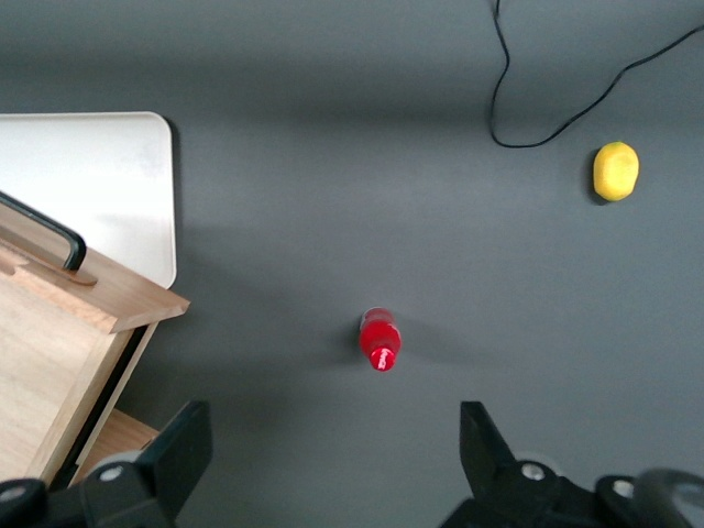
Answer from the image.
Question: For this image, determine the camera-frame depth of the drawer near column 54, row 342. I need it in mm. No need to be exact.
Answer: 435 millimetres

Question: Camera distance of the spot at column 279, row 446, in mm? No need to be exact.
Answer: 654 millimetres

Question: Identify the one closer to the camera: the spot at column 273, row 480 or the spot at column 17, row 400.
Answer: the spot at column 17, row 400

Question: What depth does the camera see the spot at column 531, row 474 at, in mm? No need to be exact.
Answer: 93 millimetres

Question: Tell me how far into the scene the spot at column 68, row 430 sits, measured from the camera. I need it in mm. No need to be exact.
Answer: 382 millimetres

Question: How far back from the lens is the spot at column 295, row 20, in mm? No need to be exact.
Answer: 613 millimetres

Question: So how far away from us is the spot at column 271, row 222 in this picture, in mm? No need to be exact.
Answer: 632 millimetres

